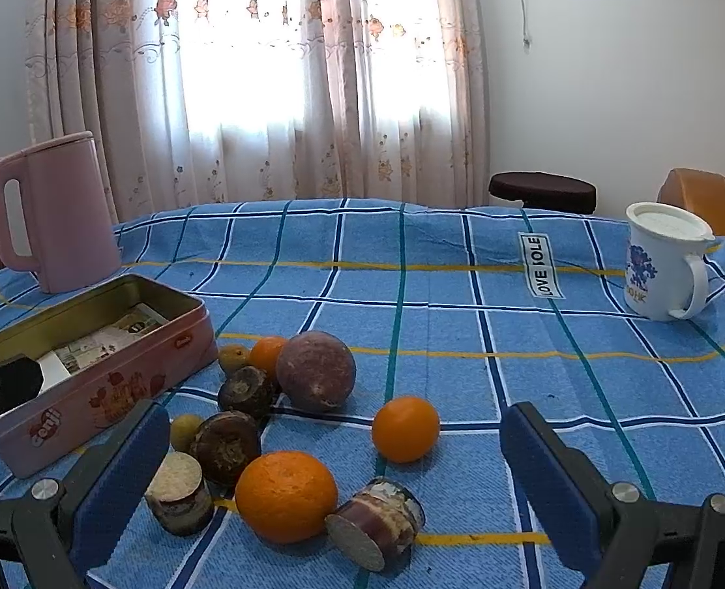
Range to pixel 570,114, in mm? 2018
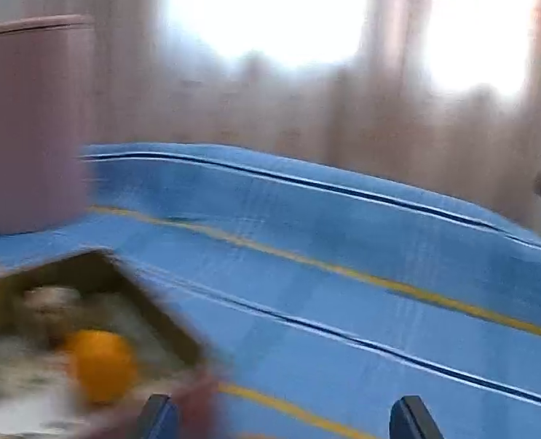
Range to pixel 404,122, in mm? 1535
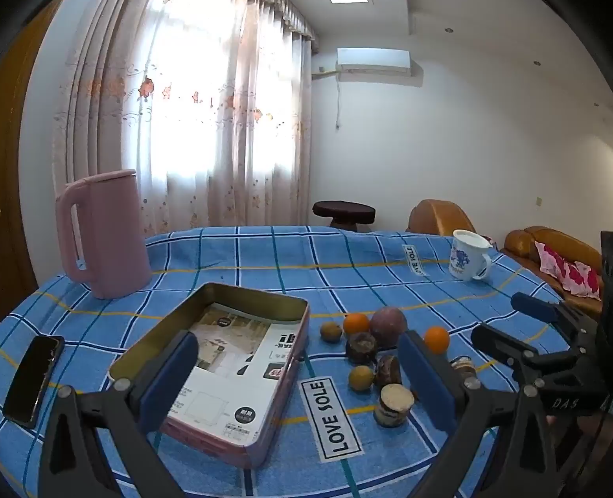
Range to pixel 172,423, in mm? 119
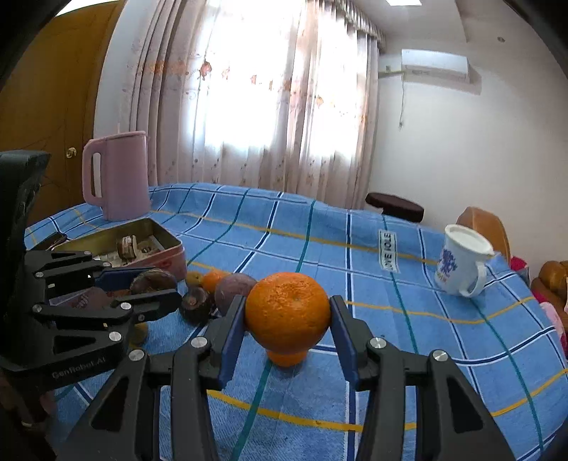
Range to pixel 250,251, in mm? 350
